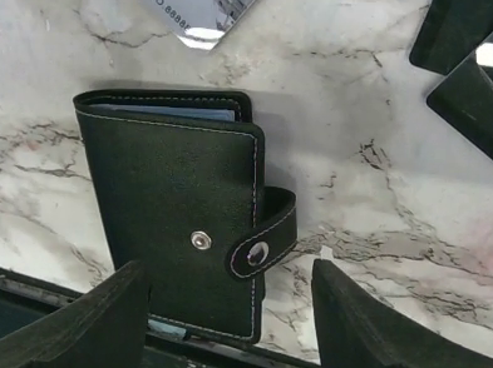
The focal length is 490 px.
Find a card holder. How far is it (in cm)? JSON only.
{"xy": [188, 208], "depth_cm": 19.5}
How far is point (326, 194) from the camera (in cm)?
19.8
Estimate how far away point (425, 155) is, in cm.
17.8
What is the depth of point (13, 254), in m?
0.277
